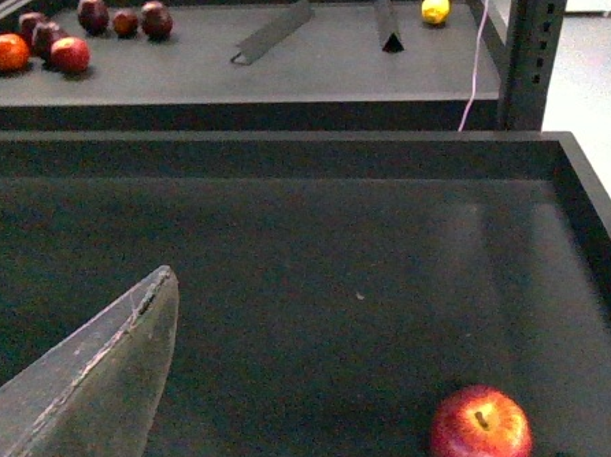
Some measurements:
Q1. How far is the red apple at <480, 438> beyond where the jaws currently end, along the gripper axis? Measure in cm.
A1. 18.0 cm more.

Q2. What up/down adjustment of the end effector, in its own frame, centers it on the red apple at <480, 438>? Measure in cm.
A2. Go 31.8 cm down.

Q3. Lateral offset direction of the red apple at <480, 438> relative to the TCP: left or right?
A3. Right, judging by the image.

